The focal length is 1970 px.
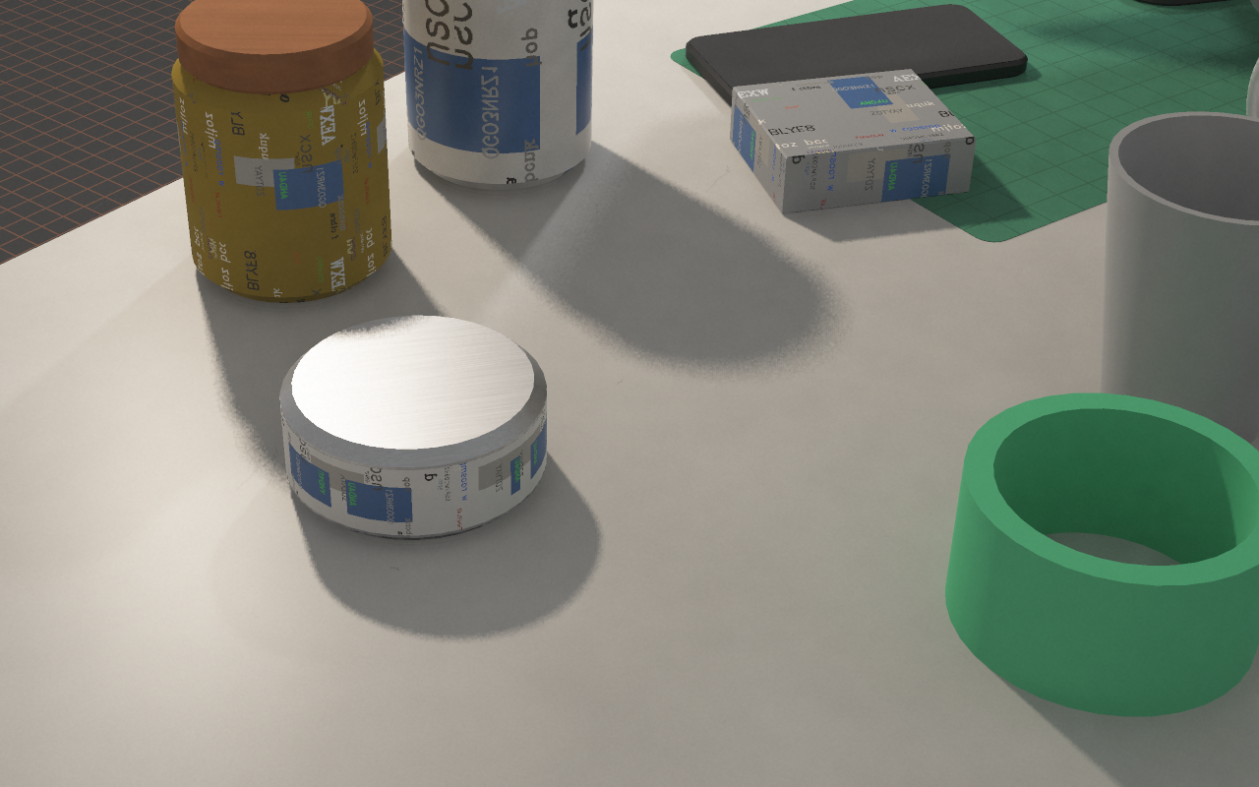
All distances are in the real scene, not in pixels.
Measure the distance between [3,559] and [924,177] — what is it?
39.7 centimetres

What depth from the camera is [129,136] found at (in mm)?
2637

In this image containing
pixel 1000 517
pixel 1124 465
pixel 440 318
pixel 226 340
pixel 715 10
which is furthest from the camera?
pixel 715 10

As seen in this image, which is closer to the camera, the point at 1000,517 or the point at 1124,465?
the point at 1000,517

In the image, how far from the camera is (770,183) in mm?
804

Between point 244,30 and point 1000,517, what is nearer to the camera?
point 1000,517

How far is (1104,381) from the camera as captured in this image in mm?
677

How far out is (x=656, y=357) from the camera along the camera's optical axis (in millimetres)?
706

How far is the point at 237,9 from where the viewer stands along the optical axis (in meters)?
0.705

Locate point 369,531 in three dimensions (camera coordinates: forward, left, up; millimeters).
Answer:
(611, 81, -43)

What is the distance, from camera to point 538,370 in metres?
0.638

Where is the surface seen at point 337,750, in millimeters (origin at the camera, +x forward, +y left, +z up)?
(539, 80, -98)

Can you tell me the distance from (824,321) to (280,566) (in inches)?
9.18

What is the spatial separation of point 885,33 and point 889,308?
23.5 centimetres

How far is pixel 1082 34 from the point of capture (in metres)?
0.953

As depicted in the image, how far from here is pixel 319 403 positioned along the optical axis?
615mm

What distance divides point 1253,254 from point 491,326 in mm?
269
